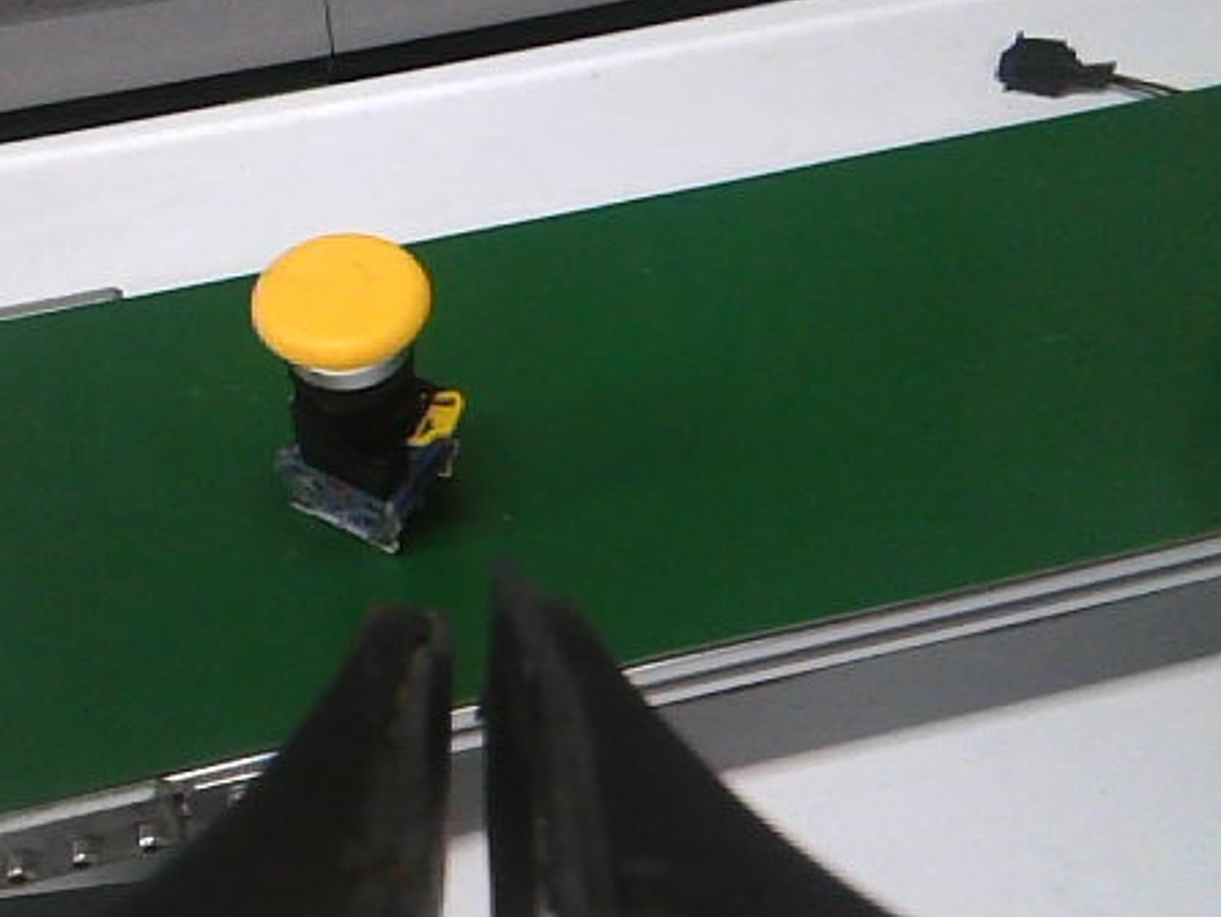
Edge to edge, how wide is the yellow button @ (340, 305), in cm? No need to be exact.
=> Just about 4 centimeters.
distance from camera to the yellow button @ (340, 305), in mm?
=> About 279 millimeters.
